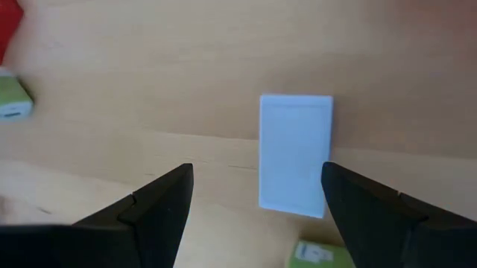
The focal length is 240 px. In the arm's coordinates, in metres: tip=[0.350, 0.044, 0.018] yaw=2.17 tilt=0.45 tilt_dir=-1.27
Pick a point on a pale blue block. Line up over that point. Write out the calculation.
Pale blue block: at (295, 115)
Where the gripper would land: (271, 162)
Gap right in the picture ≈ 0.011 m
Gap up in the picture ≈ 0.024 m
Picture right, in the arm's axes = (cos(yaw), sin(yaw)) = (cos(2.17), sin(2.17)) = (-0.564, 0.826)
Picture up, in the arm's axes = (-sin(yaw), cos(yaw)) = (-0.826, -0.564)
Move = gap right · picture right + gap up · picture up = 0.011 · (-0.564, 0.826) + 0.024 · (-0.826, -0.564) = (-0.026, -0.004) m
Goal = tip + move = (0.350, 0.044) + (-0.026, -0.004) = (0.324, 0.040) m
Length of the move = √((-0.026)² + (-0.004)²) = 0.026 m
Already lined up (within 0.02 m)? 0.026 ≥ 0.02, so no
